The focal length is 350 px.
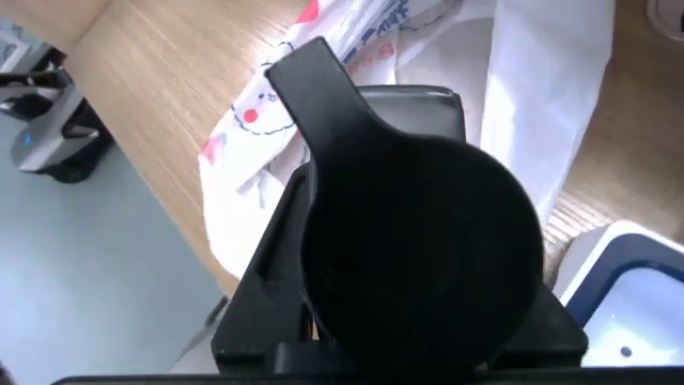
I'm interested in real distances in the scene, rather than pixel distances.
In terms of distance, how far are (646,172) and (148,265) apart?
142.0 centimetres

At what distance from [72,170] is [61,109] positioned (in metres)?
0.251

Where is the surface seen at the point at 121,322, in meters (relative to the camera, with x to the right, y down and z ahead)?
(-0.780, 0.464, 1.242)

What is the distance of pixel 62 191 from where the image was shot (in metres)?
1.561

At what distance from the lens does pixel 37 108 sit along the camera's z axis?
4.755 ft

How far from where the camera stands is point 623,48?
247mm

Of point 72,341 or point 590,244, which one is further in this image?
point 72,341

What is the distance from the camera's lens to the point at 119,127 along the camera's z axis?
1.363ft

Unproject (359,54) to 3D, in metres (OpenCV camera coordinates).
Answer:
(0.016, -0.117, 0.298)

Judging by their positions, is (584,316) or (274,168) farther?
(274,168)

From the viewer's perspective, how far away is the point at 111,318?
126.2 cm

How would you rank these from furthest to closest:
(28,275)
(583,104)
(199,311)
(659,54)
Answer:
(28,275)
(199,311)
(659,54)
(583,104)

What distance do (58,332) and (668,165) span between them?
1779 mm

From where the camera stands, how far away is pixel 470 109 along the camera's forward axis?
10.28 inches

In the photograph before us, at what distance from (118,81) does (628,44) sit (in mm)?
526

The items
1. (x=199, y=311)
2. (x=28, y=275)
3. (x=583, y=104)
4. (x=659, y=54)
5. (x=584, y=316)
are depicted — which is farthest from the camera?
(x=28, y=275)

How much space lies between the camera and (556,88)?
0.652 feet

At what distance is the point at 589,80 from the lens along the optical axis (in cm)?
19.5

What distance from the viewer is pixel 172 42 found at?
16.85 inches

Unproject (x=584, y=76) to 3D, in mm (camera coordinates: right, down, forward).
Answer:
(137, -65, 195)

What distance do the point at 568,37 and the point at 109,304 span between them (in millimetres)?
1546

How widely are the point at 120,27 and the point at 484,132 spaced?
50.5 cm

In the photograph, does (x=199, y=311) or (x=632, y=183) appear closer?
(x=632, y=183)
